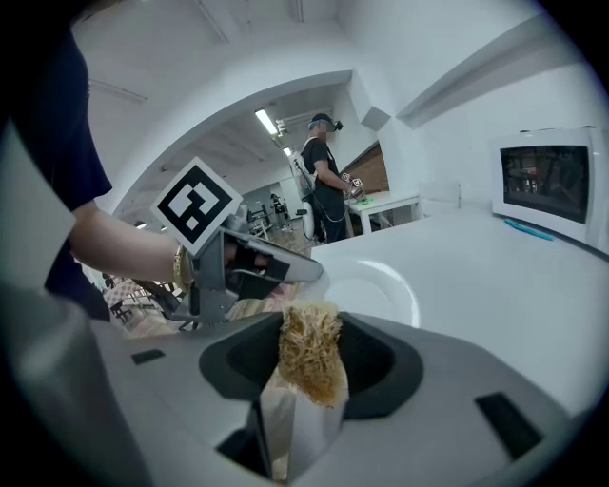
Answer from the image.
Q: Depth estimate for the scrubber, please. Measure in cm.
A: 8.8 cm
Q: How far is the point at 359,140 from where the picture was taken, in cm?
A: 201.9 cm
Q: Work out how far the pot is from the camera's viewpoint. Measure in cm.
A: Not found
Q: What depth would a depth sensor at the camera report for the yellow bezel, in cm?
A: No yellow bezel in view
